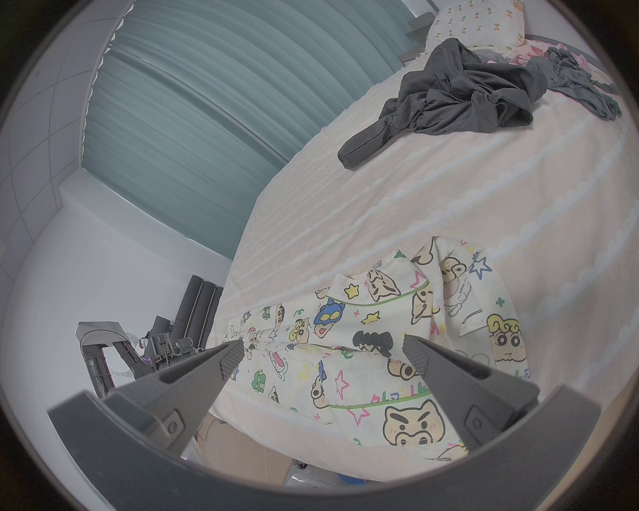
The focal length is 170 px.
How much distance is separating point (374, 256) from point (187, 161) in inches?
77.39

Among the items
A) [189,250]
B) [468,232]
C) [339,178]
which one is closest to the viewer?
[468,232]

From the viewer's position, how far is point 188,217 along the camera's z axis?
1.75 m

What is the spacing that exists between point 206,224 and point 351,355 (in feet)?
7.57

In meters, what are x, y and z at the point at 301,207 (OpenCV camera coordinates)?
(-0.059, -0.155, 0.544)

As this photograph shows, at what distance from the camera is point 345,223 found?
33.1 cm

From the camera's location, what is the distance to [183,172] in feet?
4.47

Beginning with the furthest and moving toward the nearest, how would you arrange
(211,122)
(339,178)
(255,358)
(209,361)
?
(211,122) > (339,178) > (255,358) > (209,361)

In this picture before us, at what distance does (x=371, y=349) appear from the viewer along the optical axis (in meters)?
0.15

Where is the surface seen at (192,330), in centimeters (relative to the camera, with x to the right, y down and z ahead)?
(-142.5, 84.1, 155.7)

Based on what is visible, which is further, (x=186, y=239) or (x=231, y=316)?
(x=186, y=239)

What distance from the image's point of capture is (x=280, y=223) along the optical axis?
2.014 feet

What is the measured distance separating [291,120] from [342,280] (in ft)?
4.83

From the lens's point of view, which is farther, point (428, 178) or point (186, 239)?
point (186, 239)

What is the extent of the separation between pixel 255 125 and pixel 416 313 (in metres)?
1.64

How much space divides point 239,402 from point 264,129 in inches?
65.95

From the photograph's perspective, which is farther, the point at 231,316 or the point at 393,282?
the point at 231,316

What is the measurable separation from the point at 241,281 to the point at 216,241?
1854 millimetres

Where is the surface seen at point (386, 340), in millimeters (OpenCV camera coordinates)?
(61, 77, 139)

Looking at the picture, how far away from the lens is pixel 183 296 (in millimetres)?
1673

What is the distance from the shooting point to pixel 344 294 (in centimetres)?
23.0

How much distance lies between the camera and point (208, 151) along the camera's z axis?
1274mm

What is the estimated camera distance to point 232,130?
116.5 cm
